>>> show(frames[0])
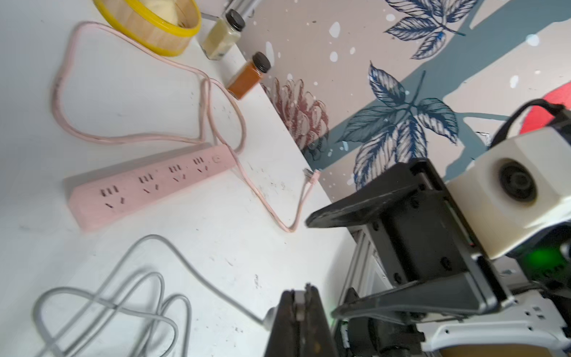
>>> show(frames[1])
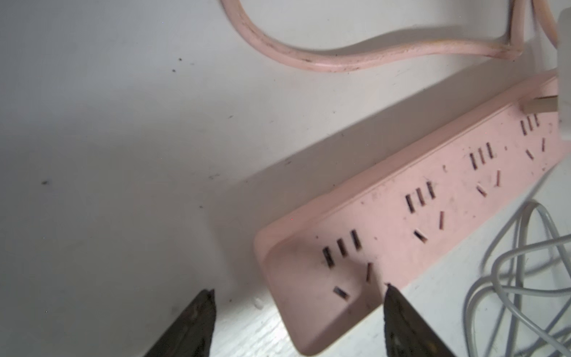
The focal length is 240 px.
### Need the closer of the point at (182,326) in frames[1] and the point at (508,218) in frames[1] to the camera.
The point at (182,326) in frames[1]

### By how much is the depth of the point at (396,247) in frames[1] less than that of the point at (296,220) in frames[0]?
44.3 cm

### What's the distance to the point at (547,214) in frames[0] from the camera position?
10.4 cm

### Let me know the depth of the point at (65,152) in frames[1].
8.9 cm

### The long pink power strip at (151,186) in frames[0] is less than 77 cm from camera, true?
Yes

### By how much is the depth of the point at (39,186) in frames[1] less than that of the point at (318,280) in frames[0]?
43.6 cm

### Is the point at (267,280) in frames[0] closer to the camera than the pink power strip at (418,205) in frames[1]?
No

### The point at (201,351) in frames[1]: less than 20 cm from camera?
Yes

